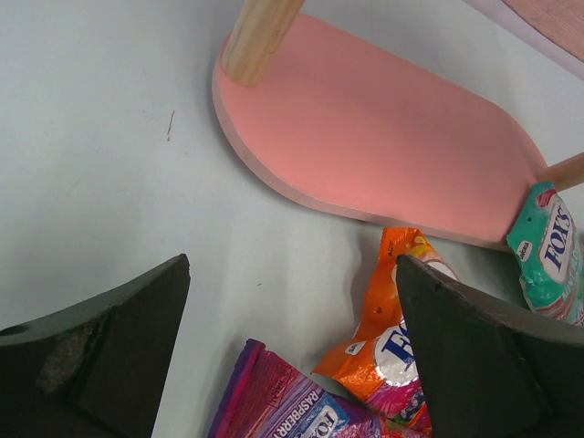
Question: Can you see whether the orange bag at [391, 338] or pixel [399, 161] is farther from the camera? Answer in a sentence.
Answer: For the orange bag at [391, 338] versus pixel [399, 161], the deeper object is pixel [399, 161].

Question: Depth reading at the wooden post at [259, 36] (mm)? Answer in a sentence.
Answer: The camera sees the wooden post at [259, 36] at a depth of 209 mm.

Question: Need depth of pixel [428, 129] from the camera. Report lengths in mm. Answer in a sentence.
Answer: The range from the camera to pixel [428, 129] is 329 mm.

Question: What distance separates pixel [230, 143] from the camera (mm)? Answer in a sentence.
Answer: The depth of pixel [230, 143] is 240 mm.

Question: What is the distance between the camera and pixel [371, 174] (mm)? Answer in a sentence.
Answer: The camera sees pixel [371, 174] at a depth of 272 mm.

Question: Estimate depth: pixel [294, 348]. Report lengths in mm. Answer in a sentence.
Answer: Looking through the camera, pixel [294, 348] is about 226 mm away.

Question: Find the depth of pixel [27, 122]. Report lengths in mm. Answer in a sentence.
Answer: The range from the camera to pixel [27, 122] is 200 mm.

